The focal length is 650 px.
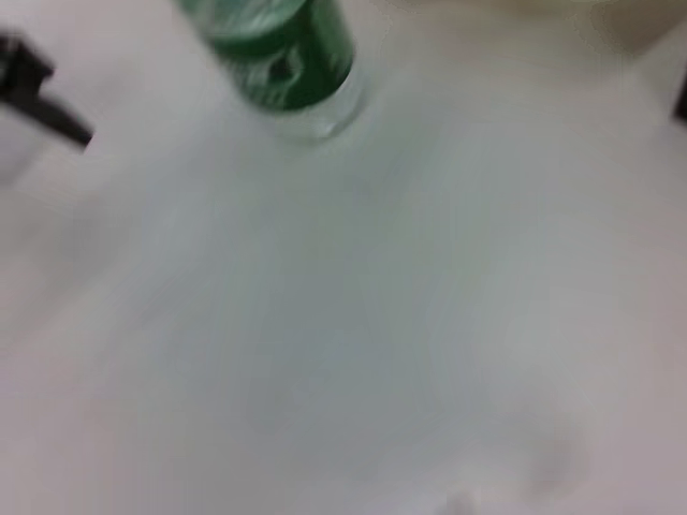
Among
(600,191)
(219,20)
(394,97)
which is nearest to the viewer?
(219,20)

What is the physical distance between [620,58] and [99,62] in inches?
10.65

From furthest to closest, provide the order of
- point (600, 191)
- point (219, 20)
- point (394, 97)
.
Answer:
point (394, 97), point (600, 191), point (219, 20)

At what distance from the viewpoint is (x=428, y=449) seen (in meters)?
0.250

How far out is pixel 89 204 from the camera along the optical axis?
1.083 feet

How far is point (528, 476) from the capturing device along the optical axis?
239mm

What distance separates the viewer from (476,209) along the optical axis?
0.923ft

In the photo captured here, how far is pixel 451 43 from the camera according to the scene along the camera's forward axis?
31.6 cm

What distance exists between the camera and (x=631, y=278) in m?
0.256

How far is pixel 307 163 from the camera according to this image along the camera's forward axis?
0.310 m

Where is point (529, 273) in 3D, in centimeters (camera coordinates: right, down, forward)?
(7.3, 0.6, 26.6)

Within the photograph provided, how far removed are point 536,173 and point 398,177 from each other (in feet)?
0.196

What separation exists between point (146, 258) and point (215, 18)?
0.409ft

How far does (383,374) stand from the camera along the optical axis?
264mm

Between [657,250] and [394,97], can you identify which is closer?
[657,250]

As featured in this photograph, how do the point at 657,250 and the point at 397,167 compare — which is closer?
the point at 657,250

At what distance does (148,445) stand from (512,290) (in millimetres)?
166

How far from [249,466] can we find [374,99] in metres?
0.177

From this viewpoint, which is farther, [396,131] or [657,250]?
[396,131]

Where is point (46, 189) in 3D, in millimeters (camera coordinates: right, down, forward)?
(-157, -36, 340)

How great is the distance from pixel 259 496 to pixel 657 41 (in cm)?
25.9

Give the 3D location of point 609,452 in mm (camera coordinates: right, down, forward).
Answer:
(93, 69, 235)

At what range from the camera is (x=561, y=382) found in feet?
0.812
